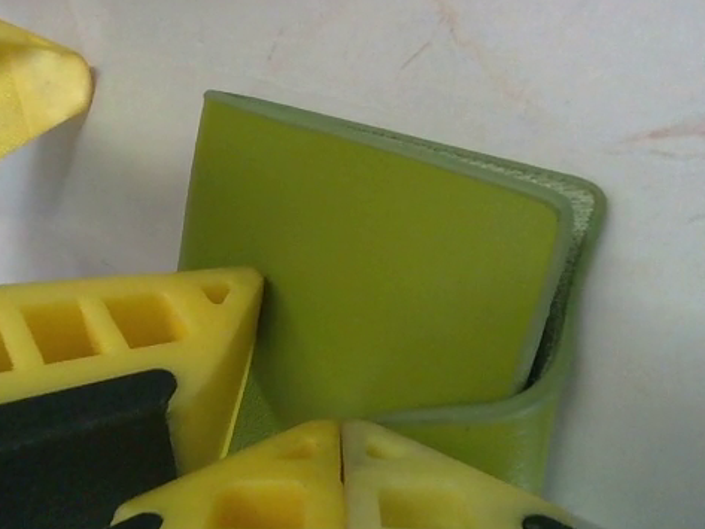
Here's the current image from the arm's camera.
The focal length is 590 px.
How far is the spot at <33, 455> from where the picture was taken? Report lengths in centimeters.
6.1
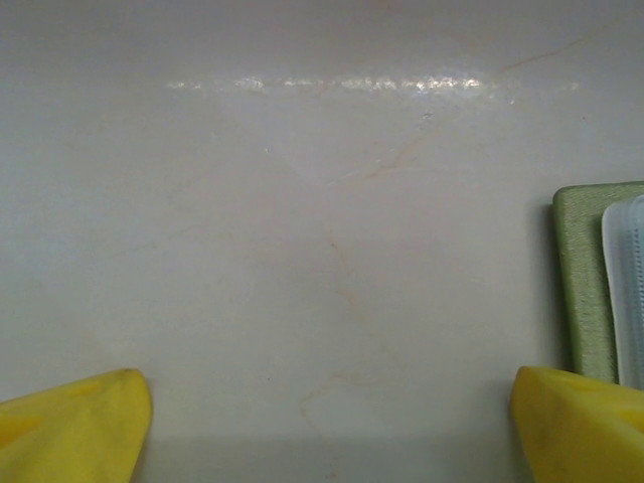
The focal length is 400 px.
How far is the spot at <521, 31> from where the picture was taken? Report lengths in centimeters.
10.6
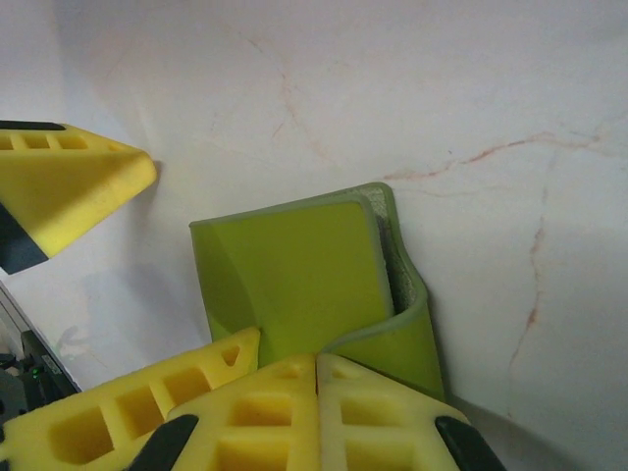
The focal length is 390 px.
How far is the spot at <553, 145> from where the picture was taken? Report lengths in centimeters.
7.0
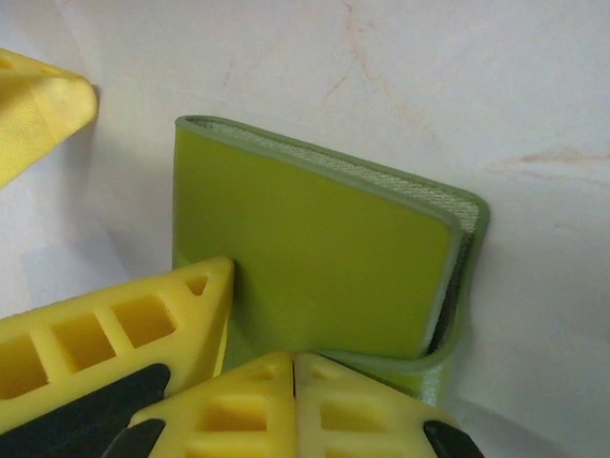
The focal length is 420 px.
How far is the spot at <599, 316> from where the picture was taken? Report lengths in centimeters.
7.1
